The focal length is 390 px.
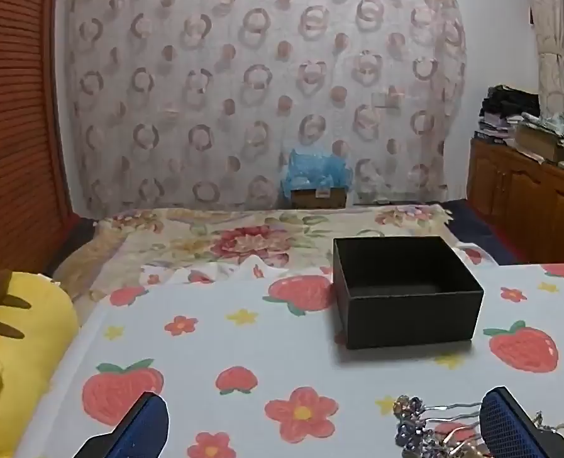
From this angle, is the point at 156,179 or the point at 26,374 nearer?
the point at 26,374

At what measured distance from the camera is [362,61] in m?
2.027

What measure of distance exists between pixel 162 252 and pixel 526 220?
168.9 centimetres

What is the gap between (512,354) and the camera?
0.306 meters

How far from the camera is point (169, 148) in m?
2.131

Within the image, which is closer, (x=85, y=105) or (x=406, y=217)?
(x=406, y=217)

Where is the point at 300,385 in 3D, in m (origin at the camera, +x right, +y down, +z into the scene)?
(0.014, 0.127, 0.299)

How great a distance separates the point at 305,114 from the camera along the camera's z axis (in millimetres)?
2135

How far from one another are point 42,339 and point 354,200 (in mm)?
1948

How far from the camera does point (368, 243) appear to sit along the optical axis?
1.409 ft

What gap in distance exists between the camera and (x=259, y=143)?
216.7 cm

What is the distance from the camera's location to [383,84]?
6.781 ft

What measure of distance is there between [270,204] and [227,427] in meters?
2.053

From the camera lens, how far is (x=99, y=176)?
2150mm

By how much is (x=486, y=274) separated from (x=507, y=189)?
1724mm

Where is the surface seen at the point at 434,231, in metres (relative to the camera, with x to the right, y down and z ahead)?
(0.556, -0.001, 1.342)

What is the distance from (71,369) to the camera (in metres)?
0.325

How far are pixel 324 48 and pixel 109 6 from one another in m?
1.267

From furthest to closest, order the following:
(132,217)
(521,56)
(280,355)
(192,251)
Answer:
(521,56) > (132,217) > (192,251) > (280,355)

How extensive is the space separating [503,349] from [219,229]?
1.189 meters

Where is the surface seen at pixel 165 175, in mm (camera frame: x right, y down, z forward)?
(-682, -321, 2182)

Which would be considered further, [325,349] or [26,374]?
[26,374]

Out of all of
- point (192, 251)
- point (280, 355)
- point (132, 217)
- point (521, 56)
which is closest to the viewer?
point (280, 355)
